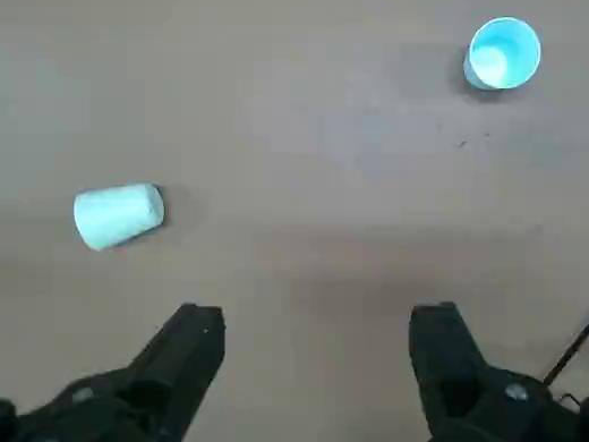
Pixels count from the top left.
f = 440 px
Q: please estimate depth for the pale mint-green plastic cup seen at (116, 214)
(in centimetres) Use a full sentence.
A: The camera sees the pale mint-green plastic cup seen at (116, 214) at a depth of 53.2 centimetres.
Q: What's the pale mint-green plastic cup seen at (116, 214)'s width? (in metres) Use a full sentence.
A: The physical width of the pale mint-green plastic cup seen at (116, 214) comes out to 0.065 metres.
